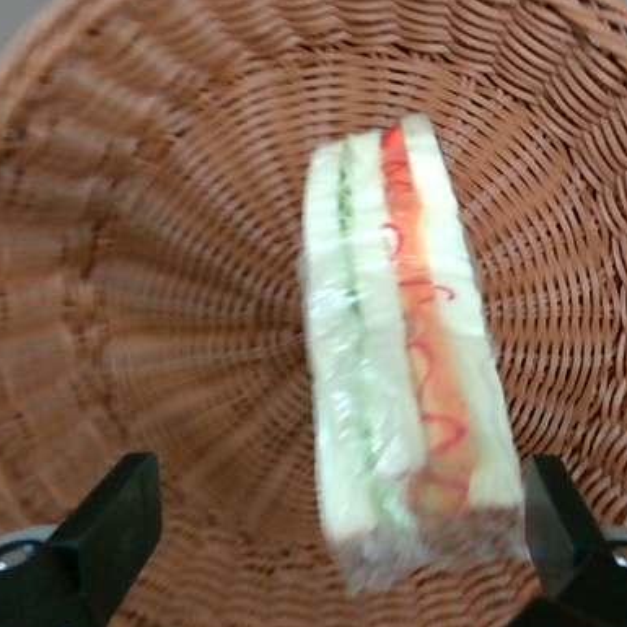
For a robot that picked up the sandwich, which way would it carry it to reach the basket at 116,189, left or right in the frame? left
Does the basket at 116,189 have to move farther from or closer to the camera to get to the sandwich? closer
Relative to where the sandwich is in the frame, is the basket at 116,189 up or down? up
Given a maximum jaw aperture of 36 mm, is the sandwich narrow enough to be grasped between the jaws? No.
